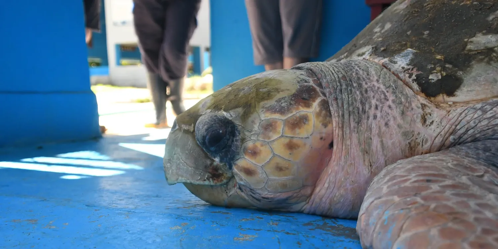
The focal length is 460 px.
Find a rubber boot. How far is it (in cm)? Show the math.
Location: (158, 99)
Opposite edges: (155, 73), (161, 128)
Span in the image = sqrt((161 - 155)^2 + (128 - 73)^2) = 55 px
Real span ≈ 30.0 cm
Distance from the camera = focal length * real span / span in the image = 460 * 30.0 / 55 = 250.9 cm
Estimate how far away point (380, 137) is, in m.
0.80
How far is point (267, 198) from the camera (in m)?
0.81
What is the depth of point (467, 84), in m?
0.78
